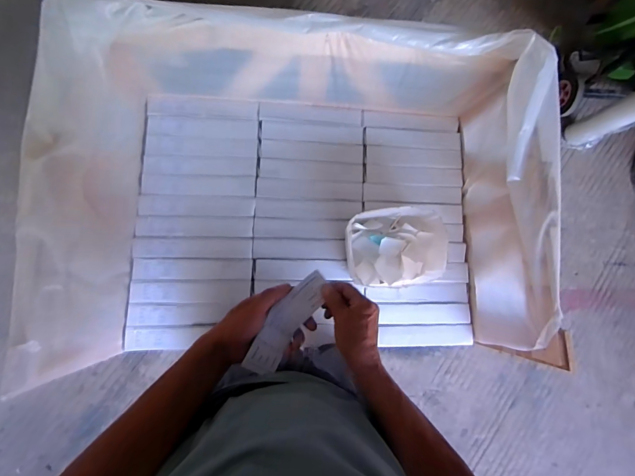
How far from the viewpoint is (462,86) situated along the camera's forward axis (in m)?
0.918

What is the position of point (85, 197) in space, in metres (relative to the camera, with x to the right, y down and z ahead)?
(-0.464, -0.083, 0.700)

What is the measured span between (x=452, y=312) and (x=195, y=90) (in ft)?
3.260

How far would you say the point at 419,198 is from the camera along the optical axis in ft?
3.431

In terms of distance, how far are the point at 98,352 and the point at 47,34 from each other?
2.170 feet

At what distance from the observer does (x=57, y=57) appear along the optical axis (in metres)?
0.647

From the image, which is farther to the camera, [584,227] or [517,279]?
[584,227]

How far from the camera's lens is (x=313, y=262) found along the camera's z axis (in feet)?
3.237

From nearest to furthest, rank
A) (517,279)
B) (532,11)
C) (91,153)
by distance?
(91,153), (517,279), (532,11)

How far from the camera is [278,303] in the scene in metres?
0.496

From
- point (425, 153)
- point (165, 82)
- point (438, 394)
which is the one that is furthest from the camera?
point (438, 394)

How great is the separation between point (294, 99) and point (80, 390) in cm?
135.2

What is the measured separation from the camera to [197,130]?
3.234 ft

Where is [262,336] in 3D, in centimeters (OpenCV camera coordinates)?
(-7.6, 13.6, 48.2)

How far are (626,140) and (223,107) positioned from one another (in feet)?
6.436

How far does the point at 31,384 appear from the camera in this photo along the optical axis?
1.981 ft

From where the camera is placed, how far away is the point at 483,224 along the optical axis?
945 mm

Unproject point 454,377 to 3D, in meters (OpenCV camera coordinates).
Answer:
(0.605, 0.610, 1.483)

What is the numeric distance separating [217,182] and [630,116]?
1.684 meters

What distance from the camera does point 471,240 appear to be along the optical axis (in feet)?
3.294

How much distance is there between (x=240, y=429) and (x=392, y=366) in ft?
4.148

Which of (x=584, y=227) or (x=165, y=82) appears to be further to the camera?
(x=584, y=227)
